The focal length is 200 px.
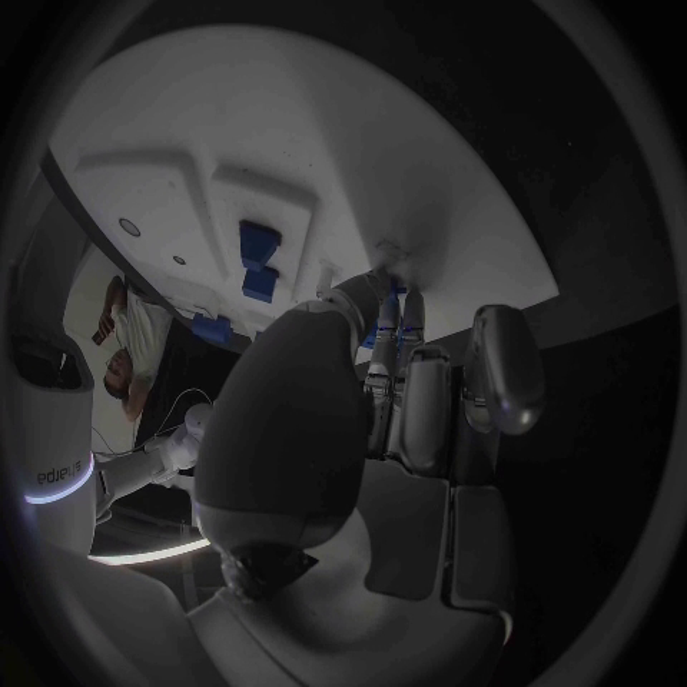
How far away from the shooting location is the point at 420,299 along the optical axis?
0.139m

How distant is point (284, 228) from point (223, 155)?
4.3cm

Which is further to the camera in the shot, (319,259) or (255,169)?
(319,259)

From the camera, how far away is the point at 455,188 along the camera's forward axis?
6.4 centimetres

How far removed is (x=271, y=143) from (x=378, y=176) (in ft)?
0.151

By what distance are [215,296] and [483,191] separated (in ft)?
0.845

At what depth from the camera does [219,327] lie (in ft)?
0.870

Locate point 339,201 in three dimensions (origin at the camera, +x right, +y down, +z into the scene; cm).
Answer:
(-0.4, -5.5, 8.4)

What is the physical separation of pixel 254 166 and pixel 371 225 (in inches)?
2.46

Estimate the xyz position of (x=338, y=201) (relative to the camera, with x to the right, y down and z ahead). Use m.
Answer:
(-0.004, -0.055, 0.084)

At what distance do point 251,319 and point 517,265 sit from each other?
267 millimetres

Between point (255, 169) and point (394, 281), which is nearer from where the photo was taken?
point (255, 169)

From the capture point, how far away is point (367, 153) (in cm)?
6.1

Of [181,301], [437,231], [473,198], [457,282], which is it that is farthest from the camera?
[181,301]

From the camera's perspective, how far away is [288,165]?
0.069 metres

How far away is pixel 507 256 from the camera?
8.4 centimetres

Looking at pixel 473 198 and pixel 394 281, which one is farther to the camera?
pixel 394 281

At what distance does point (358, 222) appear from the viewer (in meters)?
0.094

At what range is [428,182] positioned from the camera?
0.216 feet

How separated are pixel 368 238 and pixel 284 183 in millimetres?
50

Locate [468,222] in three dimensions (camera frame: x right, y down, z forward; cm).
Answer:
(5.8, -4.7, 7.6)

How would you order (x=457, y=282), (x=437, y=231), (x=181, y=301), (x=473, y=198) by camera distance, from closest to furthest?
(x=473, y=198) → (x=437, y=231) → (x=457, y=282) → (x=181, y=301)

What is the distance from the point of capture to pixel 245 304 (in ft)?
0.697
